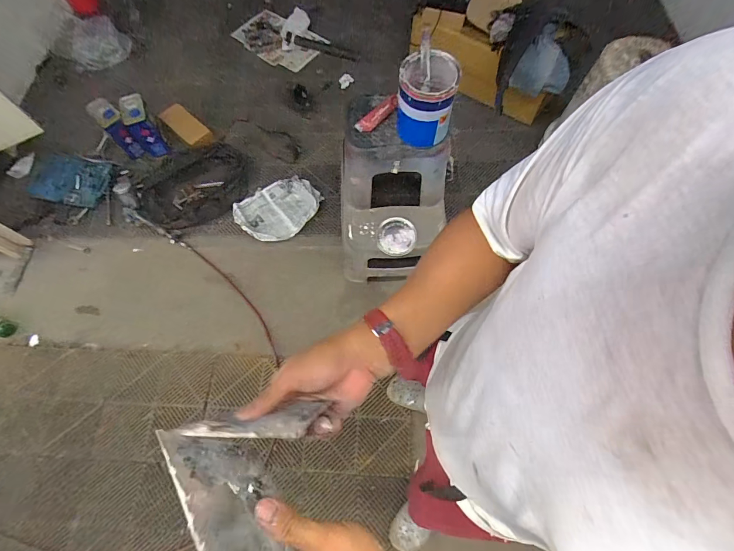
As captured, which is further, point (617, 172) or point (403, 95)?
point (403, 95)

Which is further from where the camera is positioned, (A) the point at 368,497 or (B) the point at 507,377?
(A) the point at 368,497

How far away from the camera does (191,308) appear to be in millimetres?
1600

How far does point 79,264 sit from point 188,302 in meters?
0.55

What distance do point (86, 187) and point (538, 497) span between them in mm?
2226

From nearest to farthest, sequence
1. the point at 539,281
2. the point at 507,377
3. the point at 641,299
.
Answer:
the point at 641,299 → the point at 539,281 → the point at 507,377

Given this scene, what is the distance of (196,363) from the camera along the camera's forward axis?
152.2cm

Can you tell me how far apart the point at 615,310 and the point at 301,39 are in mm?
2437

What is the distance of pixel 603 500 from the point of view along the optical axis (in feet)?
0.74

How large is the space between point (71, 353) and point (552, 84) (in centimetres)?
232.2

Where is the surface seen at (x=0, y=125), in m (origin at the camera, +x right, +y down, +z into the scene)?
(-1.595, -0.654, 1.595)

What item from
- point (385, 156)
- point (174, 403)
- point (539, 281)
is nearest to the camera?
point (539, 281)

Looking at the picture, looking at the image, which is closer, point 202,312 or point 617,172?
point 617,172

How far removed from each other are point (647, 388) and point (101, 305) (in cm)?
191.1

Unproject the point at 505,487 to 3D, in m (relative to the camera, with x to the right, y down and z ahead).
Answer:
(0.132, 0.203, 0.351)

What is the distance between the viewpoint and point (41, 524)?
1267 mm

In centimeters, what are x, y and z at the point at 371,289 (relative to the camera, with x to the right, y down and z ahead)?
(2.1, 6.3, 166.6)

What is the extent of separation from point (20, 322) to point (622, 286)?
2.10 m

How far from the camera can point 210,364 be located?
1514mm

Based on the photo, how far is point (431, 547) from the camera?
4.056ft

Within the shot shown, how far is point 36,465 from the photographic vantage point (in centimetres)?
134.9

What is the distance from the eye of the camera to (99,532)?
127.7 cm

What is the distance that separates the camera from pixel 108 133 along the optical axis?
5.813 feet
